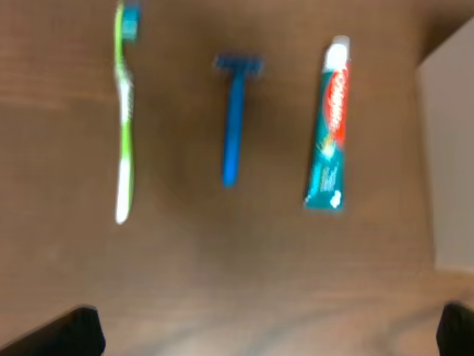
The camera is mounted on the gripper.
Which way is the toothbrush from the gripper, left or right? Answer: Left
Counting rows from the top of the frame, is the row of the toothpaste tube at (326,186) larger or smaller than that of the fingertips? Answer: Smaller
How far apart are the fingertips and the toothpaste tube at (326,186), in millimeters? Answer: Roughly 218 millimetres
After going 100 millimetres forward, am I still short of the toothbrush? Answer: Yes
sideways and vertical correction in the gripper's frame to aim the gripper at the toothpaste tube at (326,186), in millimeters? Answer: 54 millimetres right, 52 millimetres down
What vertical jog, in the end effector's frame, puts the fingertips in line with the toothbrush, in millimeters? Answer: 79 millimetres up
